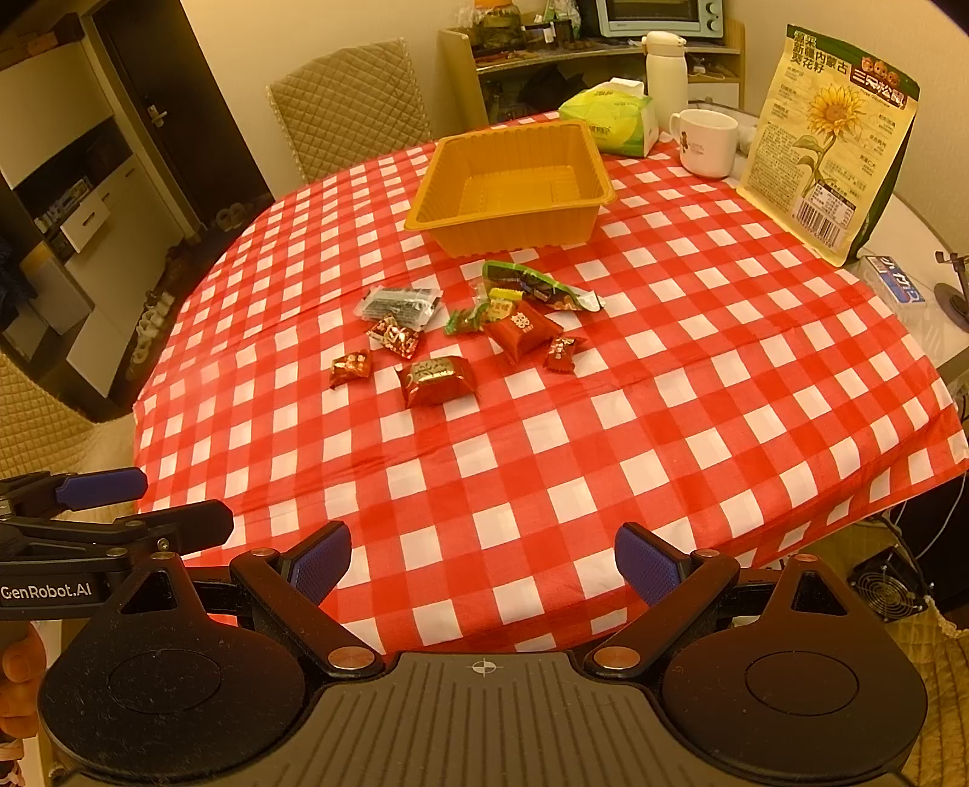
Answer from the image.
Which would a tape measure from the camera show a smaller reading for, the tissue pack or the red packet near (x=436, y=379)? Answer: the red packet
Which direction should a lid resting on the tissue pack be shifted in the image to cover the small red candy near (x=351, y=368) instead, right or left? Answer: left
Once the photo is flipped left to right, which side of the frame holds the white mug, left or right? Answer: left
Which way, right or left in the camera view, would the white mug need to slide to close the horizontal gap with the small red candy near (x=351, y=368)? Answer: left
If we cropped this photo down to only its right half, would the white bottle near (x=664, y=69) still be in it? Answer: yes
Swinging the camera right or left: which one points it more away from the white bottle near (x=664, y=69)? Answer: left
